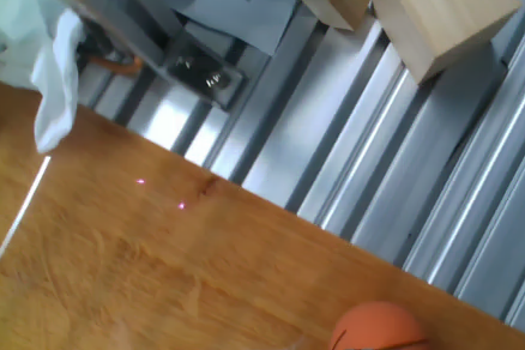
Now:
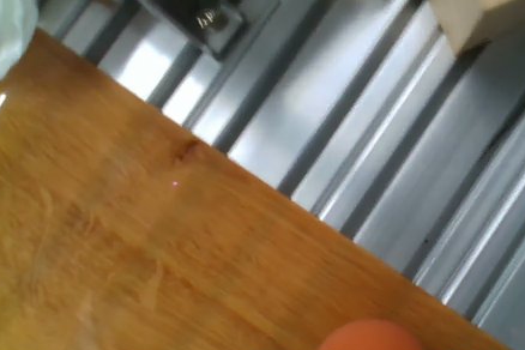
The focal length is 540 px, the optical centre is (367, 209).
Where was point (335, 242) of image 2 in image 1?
[336, 245]
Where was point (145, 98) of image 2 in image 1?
[169, 148]
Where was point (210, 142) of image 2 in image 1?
[227, 177]
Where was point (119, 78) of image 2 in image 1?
[145, 134]
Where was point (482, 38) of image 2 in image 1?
[439, 69]
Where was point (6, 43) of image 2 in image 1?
[53, 119]
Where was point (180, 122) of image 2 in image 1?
[200, 164]
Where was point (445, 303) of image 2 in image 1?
[430, 283]
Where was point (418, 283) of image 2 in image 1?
[407, 269]
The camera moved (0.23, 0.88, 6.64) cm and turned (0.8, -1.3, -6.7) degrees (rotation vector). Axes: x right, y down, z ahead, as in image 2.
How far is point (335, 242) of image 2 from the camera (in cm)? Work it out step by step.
Match in image 1: (336, 245)
Lens distortion: small
Corrected for the turn = (336, 245) rotated by (-0.8, 1.3, 6.7) degrees = (344, 249)
Disparity in x = 344 - 335 = 9 px, too small to triangulate
Depth ≈ 28.4 cm
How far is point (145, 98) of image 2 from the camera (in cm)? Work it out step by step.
Match in image 1: (169, 148)
Lens distortion: small
Corrected for the turn = (169, 148) rotated by (-0.8, 1.3, 6.7) degrees = (191, 134)
Disparity in x = 191 - 145 = 46 px
Pixels from centre = 191 - 367 = -176 px
Depth = (focal length · move right - pixels from centre · move ahead) / disparity = (540 · 0.23 - (-176) · 6.64) / 46 = (124.2 - (-1168.64)) / 46 = 1292.84 / 46 = 28.1 cm
